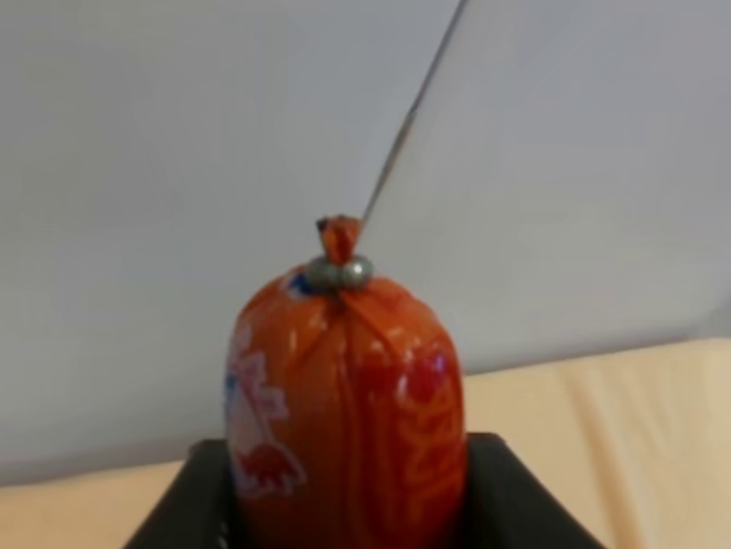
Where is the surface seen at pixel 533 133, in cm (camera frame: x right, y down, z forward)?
(9.0, -7.6, 51.3)

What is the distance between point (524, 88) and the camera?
483mm

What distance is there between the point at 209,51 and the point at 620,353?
0.481 m

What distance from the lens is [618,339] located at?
0.755 meters

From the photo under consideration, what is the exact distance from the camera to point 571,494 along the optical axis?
0.606 meters

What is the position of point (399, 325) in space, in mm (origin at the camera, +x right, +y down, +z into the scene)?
(4, 5, 98)

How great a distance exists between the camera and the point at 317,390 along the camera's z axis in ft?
0.305

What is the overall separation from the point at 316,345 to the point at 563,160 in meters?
0.470

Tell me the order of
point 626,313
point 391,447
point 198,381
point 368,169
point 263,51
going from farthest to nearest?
point 626,313
point 198,381
point 368,169
point 263,51
point 391,447

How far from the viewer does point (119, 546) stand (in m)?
0.461

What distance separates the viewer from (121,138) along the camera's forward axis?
0.379 metres

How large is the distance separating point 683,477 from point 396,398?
620mm

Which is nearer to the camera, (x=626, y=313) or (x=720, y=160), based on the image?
(x=720, y=160)

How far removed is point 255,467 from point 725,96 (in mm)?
547

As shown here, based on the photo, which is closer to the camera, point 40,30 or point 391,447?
point 391,447

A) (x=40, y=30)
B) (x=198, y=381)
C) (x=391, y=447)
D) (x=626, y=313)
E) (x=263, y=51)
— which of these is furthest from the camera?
(x=626, y=313)

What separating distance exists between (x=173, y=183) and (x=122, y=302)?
72 mm

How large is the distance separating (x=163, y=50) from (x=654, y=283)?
469mm

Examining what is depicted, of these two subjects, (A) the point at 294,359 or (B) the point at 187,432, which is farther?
(B) the point at 187,432

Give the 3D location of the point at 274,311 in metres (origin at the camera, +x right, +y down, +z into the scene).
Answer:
(-0.010, 0.004, 0.099)

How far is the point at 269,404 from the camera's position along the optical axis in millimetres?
96

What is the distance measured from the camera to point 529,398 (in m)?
0.663

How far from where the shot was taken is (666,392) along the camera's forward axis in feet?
2.394
